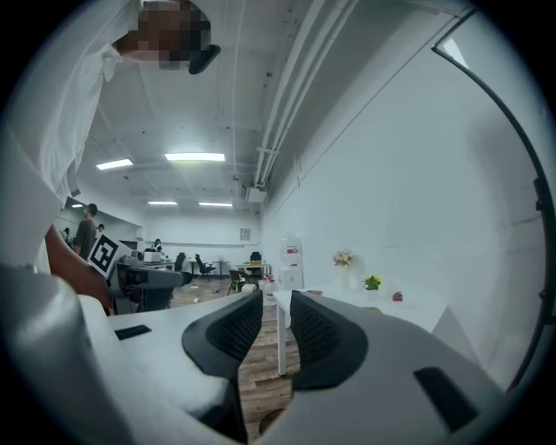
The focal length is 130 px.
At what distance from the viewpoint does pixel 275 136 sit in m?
1.773

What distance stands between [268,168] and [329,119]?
1586 millimetres

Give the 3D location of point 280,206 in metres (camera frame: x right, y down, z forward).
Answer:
(0.053, -0.435, 3.086)

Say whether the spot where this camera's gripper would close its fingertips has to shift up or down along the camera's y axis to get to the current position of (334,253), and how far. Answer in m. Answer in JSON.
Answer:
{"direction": "down", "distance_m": 0.228}

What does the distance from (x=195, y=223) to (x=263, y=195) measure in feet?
11.764

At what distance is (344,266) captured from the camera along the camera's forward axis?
89.2 centimetres

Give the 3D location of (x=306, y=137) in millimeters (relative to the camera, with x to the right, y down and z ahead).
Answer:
(450, -1383, 1818)

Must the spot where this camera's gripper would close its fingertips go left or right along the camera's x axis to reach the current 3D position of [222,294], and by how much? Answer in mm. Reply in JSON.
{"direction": "left", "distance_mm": 1453}

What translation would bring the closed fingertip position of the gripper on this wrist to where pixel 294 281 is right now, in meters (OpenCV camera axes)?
(0.248, 0.751, 1.640)

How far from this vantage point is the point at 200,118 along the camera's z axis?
2010 mm

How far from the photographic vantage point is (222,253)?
542.3 centimetres

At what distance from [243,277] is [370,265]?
10.425 feet

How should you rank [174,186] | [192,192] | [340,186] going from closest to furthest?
[340,186]
[174,186]
[192,192]

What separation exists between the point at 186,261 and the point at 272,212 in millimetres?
4416

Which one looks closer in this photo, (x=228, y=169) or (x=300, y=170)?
(x=300, y=170)

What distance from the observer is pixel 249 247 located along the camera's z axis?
19.209ft

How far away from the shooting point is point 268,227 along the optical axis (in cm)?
446.5

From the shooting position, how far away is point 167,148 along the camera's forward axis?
248.6 cm

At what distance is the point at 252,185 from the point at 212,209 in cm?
298.0

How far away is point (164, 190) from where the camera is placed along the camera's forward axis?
418.8cm

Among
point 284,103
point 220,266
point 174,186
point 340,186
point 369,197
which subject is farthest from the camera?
point 220,266

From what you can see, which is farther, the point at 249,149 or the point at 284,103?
the point at 249,149

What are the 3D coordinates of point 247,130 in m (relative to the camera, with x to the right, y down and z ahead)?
(-0.687, -2.094, 2.489)

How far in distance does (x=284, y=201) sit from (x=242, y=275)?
2088 millimetres

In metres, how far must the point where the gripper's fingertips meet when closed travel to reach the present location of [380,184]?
0.988

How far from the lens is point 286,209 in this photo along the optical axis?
8.704ft

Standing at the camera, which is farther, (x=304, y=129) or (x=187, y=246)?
(x=187, y=246)
